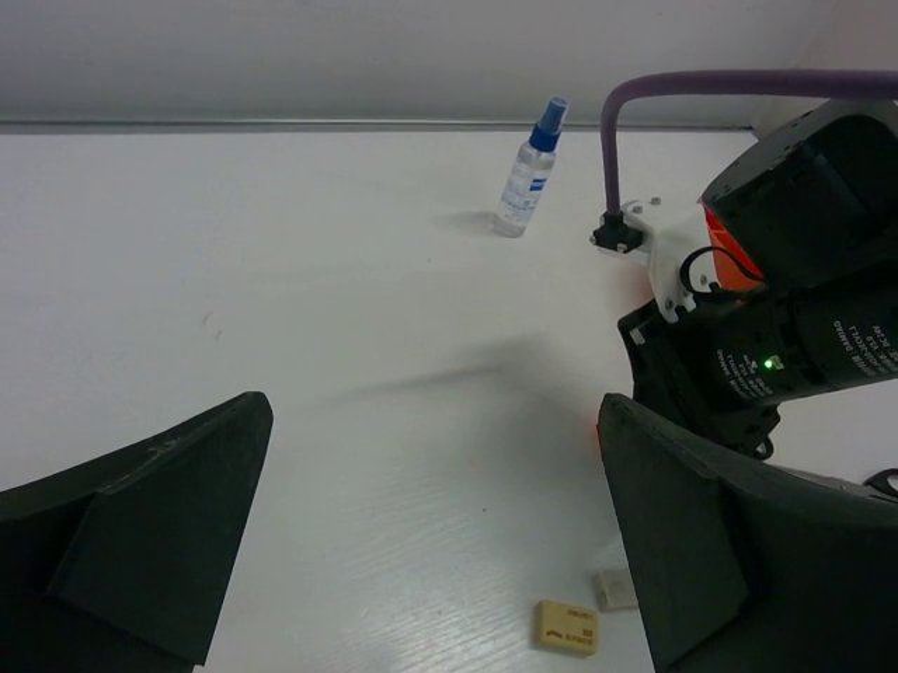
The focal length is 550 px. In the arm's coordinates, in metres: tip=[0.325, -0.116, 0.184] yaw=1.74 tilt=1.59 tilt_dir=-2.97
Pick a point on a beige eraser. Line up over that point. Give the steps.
Beige eraser: pixel (568, 626)
Where the gripper would land: (361, 599)
Error right in the image: about 0.113 m
Error up in the image: about -0.009 m
Image right, in the arm's axes = (cos(yaw), sin(yaw)) = (cos(1.74), sin(1.74)) = (-0.168, 0.986)
Image up, in the arm's axes = (-sin(yaw), cos(yaw)) = (-0.986, -0.168)
Move = error right * image right + error up * image up = 0.113 * (-0.168, 0.986) + (-0.009) * (-0.986, -0.168) = (-0.010, 0.113) m
Target = tip + move = (0.325, -0.116) + (-0.010, 0.113) = (0.315, -0.003) m
Distance to move = sqrt((-0.010)^2 + 0.113^2) = 0.113 m
Lined up before the move (within 0.02 m)? 0.113 >= 0.02, so no
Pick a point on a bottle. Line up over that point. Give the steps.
Bottle: pixel (532, 171)
Where the gripper would land: (361, 599)
Error right in the image: about 0.097 m
Error up in the image: about 0.315 m
Image right, in the arm's axes = (cos(yaw), sin(yaw)) = (cos(1.74), sin(1.74)) = (-0.168, 0.986)
Image up, in the arm's axes = (-sin(yaw), cos(yaw)) = (-0.986, -0.168)
Move = error right * image right + error up * image up = 0.097 * (-0.168, 0.986) + 0.315 * (-0.986, -0.168) = (-0.327, 0.043) m
Target = tip + move = (0.325, -0.116) + (-0.327, 0.043) = (-0.002, -0.073) m
Distance to move = sqrt((-0.327)^2 + 0.043^2) = 0.330 m
Lined up before the move (within 0.02 m)? 0.330 >= 0.02, so no
